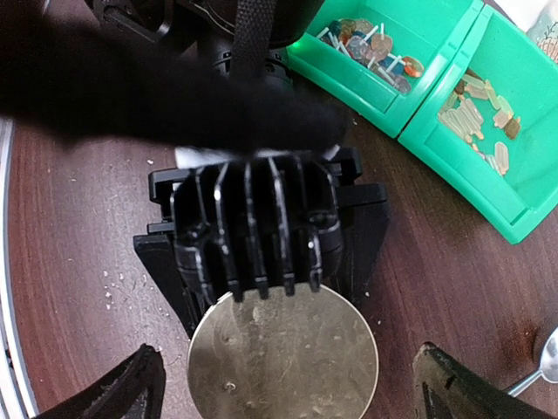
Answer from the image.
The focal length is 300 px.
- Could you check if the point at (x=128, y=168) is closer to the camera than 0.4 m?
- yes
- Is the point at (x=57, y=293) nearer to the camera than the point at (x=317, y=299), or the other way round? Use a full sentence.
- For the point at (x=317, y=299) versus the point at (x=57, y=293), closer to the camera is the point at (x=317, y=299).
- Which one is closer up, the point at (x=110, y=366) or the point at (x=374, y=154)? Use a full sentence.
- The point at (x=110, y=366) and the point at (x=374, y=154) differ in depth, and the closer of them is the point at (x=110, y=366).
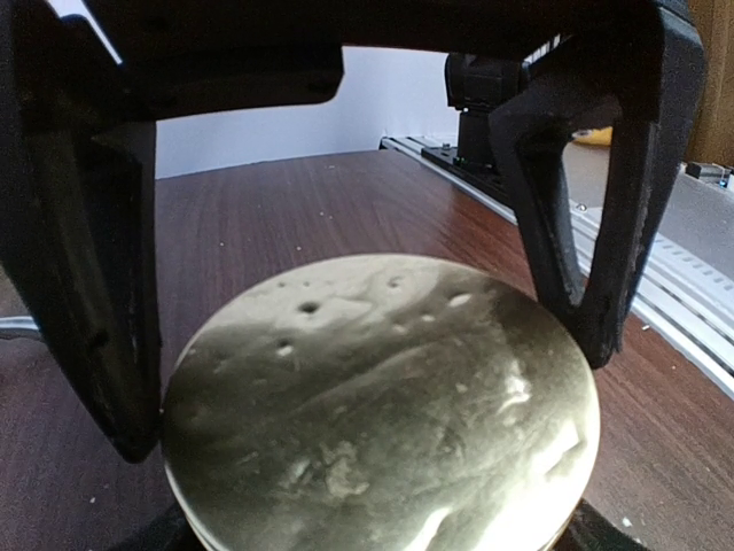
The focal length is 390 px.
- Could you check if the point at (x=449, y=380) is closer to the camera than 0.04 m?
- no
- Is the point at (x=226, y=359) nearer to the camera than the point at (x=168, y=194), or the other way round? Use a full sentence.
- For the point at (x=168, y=194) versus the point at (x=226, y=359), closer to the camera is the point at (x=226, y=359).
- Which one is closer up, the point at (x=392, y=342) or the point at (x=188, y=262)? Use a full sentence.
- The point at (x=392, y=342) and the point at (x=188, y=262) differ in depth, and the closer of them is the point at (x=392, y=342).
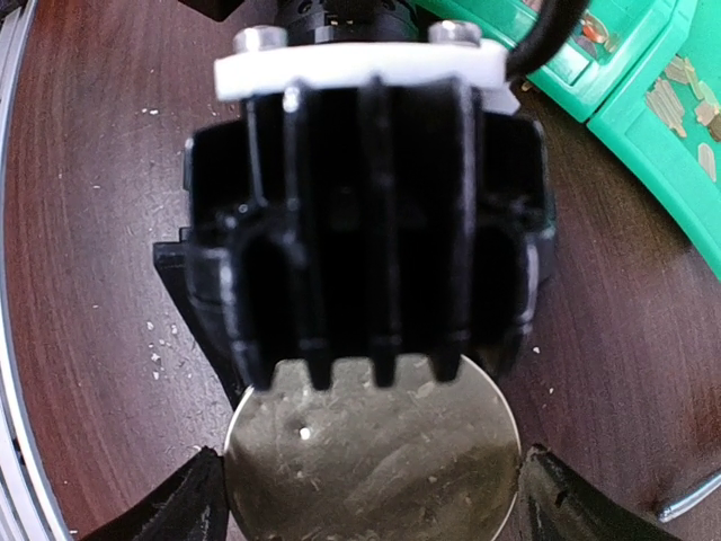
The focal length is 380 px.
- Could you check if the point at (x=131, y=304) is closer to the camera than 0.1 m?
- no
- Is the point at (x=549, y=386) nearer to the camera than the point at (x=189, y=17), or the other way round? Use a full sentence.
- For the point at (x=189, y=17) versus the point at (x=549, y=386), closer to the camera is the point at (x=549, y=386).
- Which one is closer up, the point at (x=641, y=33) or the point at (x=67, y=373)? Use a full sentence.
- The point at (x=641, y=33) and the point at (x=67, y=373) differ in depth, and the closer of them is the point at (x=641, y=33).
